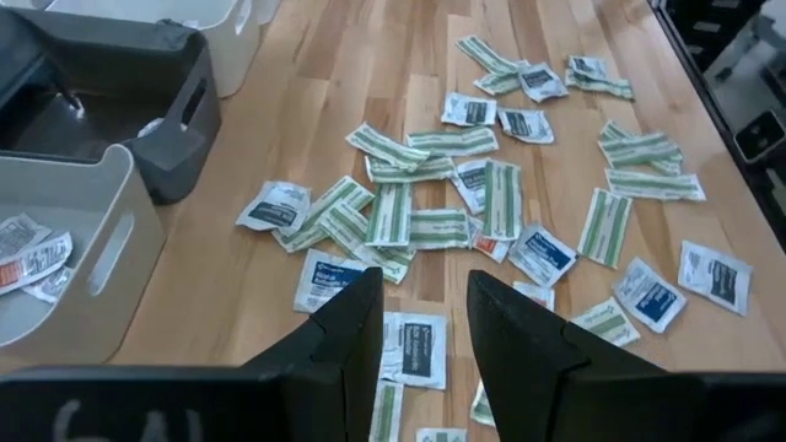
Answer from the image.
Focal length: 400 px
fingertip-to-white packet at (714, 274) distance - 13.7 inches
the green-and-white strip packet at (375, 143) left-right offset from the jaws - Left: 1.2 inches
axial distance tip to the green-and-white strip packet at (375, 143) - 11.6 inches
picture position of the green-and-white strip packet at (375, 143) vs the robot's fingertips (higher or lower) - Higher
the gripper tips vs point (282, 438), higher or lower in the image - Higher
